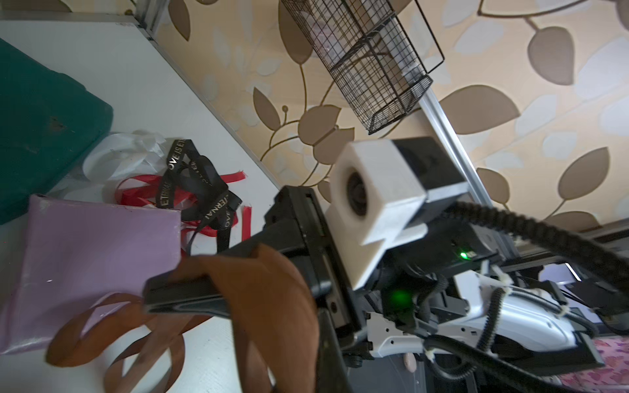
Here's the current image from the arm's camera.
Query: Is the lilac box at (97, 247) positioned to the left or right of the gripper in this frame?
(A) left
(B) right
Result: A
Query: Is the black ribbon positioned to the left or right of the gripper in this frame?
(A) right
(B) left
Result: B
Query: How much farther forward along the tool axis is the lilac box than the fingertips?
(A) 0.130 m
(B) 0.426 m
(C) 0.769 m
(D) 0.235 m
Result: A
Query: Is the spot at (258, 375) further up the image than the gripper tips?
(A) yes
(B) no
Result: B
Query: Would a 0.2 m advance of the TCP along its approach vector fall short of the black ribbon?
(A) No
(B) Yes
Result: B
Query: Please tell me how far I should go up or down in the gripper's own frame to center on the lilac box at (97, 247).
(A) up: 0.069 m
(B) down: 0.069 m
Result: B
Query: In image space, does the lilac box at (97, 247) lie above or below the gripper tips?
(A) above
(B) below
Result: A
